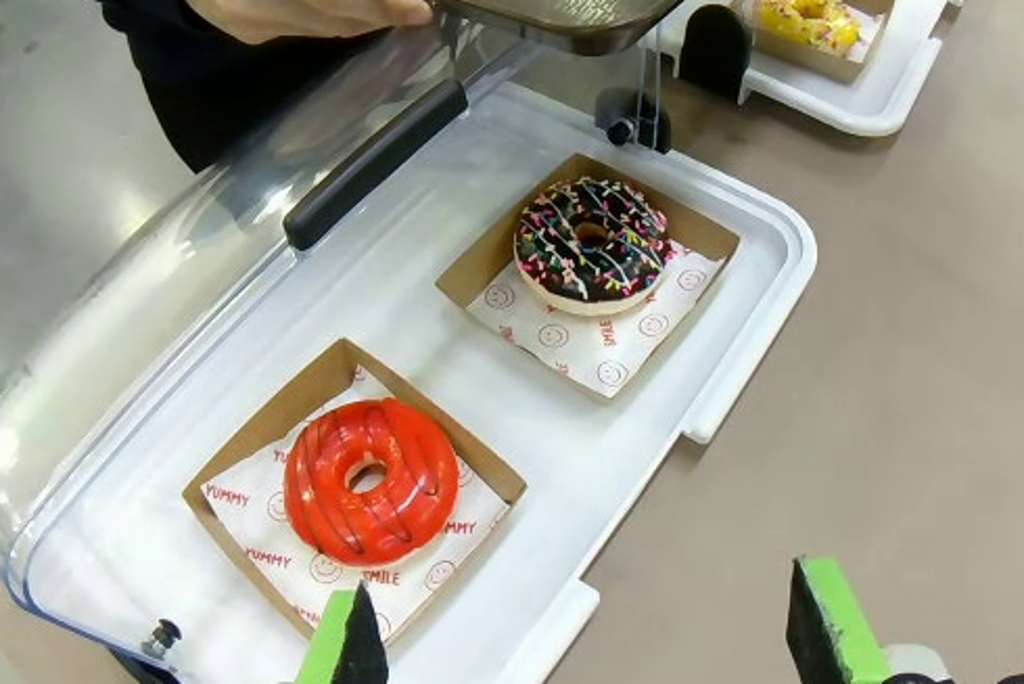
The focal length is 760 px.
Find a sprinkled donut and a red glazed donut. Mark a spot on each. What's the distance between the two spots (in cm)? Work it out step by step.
Sprinkled donut: pixel (592, 243), depth ≈ 45.0 cm
Red glazed donut: pixel (373, 526), depth ≈ 35.8 cm
Difference in the image plane ≈ 18.7 cm
Depth difference = 45.0 - 35.8 = 9.2 cm
Total distance = √(difference in the image plane² + depth difference²) = √(18.7² + 9.2²) = 20.8 cm
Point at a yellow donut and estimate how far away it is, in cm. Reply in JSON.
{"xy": [801, 13], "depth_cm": 59.5}
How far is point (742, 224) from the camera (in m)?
0.486
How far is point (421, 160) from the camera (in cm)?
53.3
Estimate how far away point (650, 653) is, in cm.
36.6
